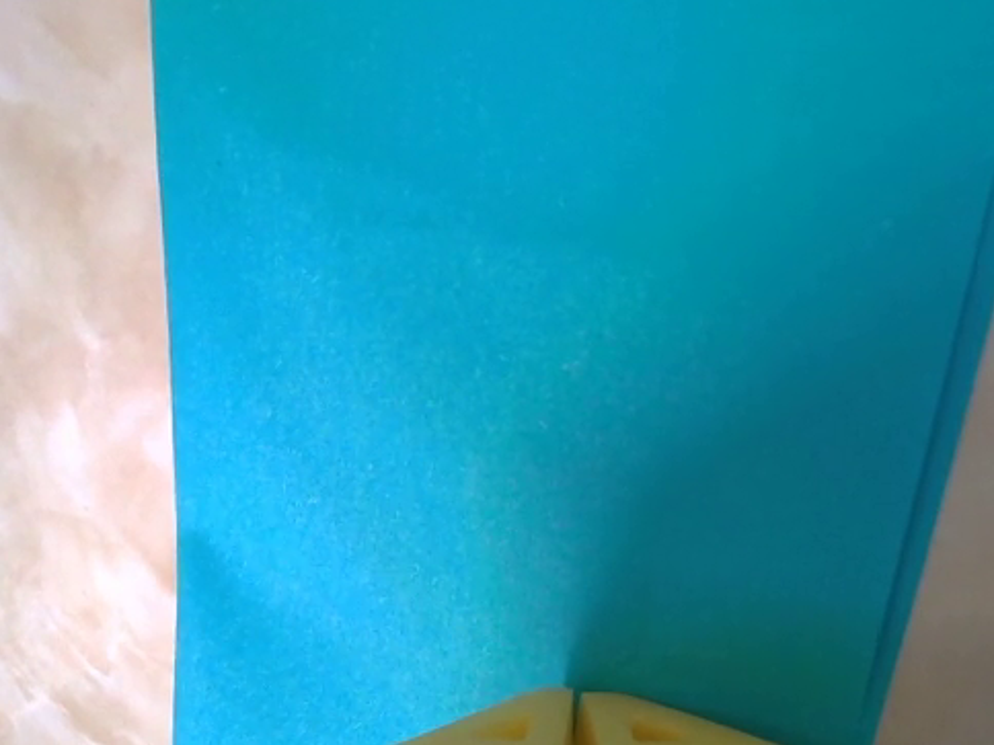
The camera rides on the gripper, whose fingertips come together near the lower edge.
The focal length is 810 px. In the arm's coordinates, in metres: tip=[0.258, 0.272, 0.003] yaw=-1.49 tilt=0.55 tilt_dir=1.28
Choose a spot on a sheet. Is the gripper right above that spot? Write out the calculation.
Sheet: at (584, 290)
Spot straight below the gripper: (589, 726)
Offset right in the image ~ 0.001 m
Offset up in the image ~ 0.050 m
Image right, in the arm's axes = (cos(yaw), sin(yaw)) = (cos(-1.49), sin(-1.49)) = (0.081, -0.997)
Image up, in the arm's axes = (-sin(yaw), cos(yaw)) = (0.997, 0.081)
Move = offset right * image right + offset up * image up = 0.001 * (0.081, -0.997) + 0.050 * (0.997, 0.081) = (0.050, 0.003) m
Target = tip + move = (0.258, 0.272) + (0.050, 0.003) = (0.308, 0.275) m
Length of the move = sqrt(0.050**2 + 0.003**2) = 0.050 m
Lined up (within 0.02 m)? 0.050 >= 0.02, so no
